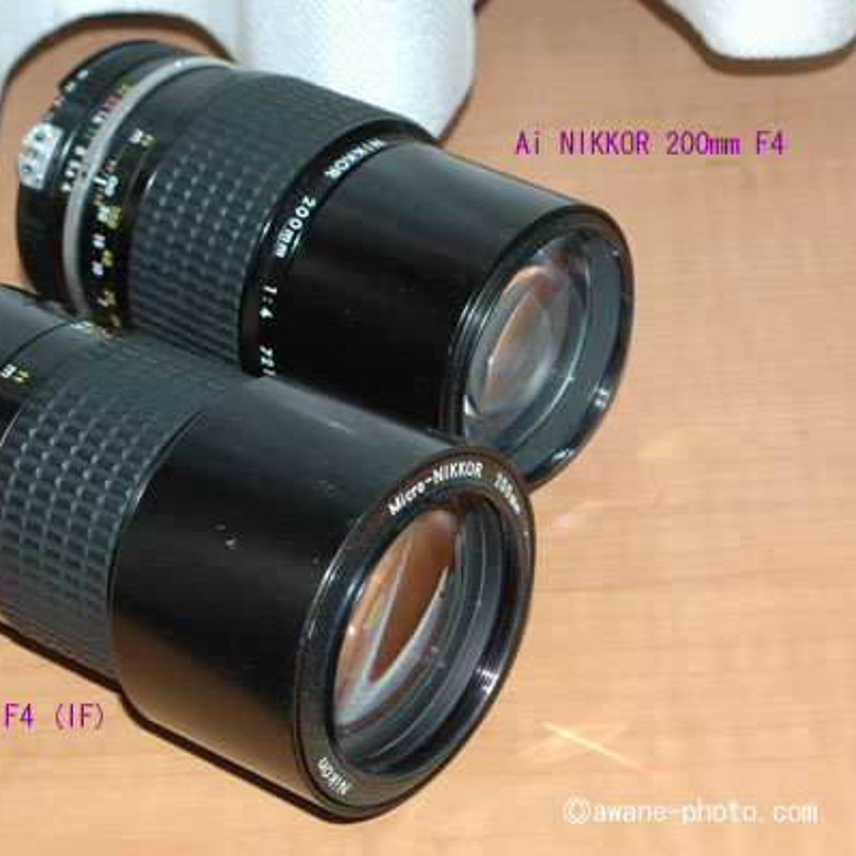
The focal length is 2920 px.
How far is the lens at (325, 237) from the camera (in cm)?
60.3
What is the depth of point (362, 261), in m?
0.57
